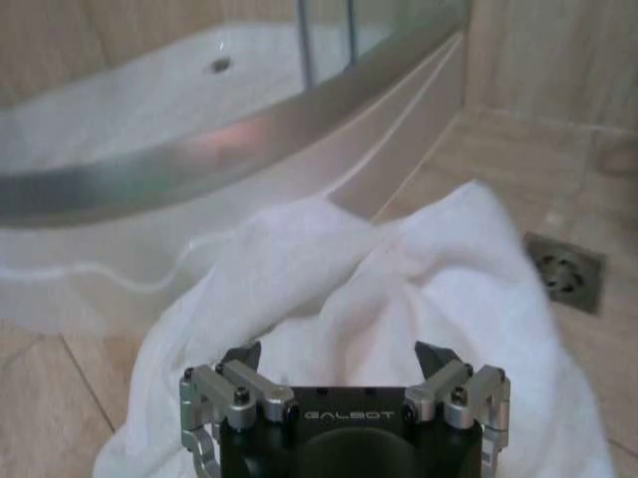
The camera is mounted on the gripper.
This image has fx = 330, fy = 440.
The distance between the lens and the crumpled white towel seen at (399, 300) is 32 cm.
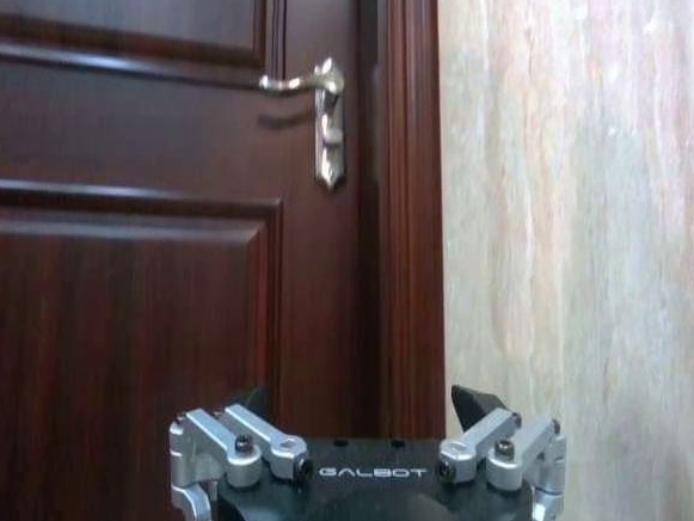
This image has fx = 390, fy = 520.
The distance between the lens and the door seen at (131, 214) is 51 cm.
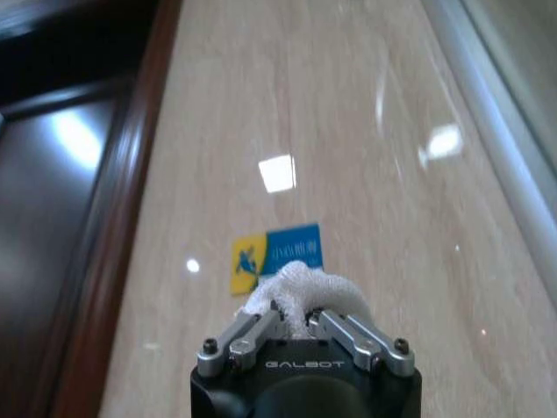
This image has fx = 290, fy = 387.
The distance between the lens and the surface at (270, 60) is 53 cm.
